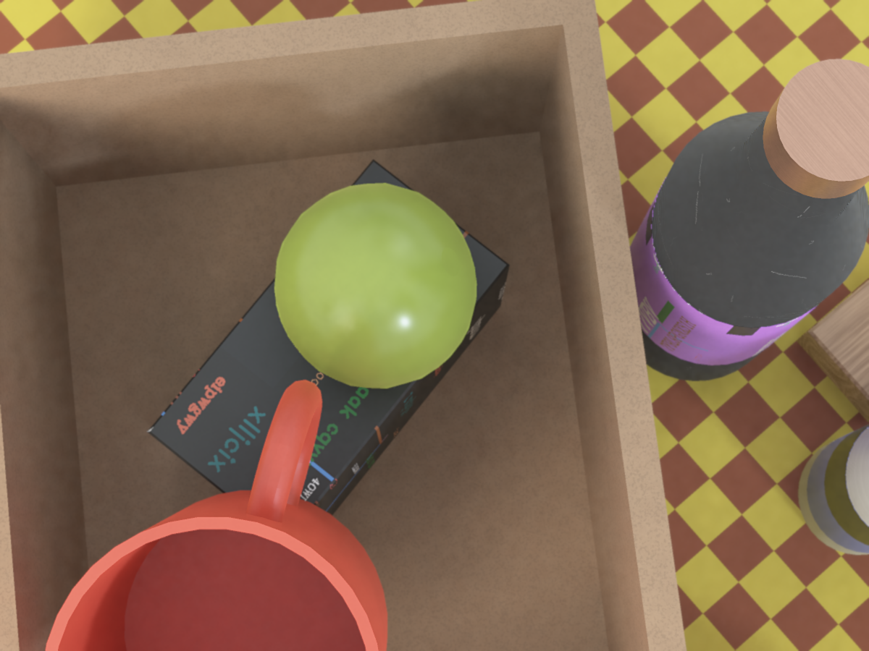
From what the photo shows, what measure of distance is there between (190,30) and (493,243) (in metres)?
0.140

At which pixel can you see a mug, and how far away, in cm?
(237, 568), 54.9 cm

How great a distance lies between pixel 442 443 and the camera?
63.4cm

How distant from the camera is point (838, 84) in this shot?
1.377 ft

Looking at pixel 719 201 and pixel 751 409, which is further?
pixel 751 409

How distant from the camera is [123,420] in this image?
0.635 metres

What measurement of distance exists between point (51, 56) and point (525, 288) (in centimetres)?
19.6

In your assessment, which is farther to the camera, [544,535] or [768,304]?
[544,535]

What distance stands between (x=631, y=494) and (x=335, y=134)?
186 mm

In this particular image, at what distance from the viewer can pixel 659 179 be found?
0.654 meters

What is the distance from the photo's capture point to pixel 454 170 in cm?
65.1

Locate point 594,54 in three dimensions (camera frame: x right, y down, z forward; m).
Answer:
(0.048, -0.082, 0.537)

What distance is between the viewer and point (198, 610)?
54.8 cm

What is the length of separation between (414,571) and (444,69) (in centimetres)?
17.9

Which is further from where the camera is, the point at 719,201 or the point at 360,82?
the point at 360,82

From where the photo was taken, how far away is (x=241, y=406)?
560mm

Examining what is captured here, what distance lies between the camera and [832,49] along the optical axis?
2.173 ft

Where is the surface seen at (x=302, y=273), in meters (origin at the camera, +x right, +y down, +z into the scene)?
(-0.038, -0.015, 0.513)
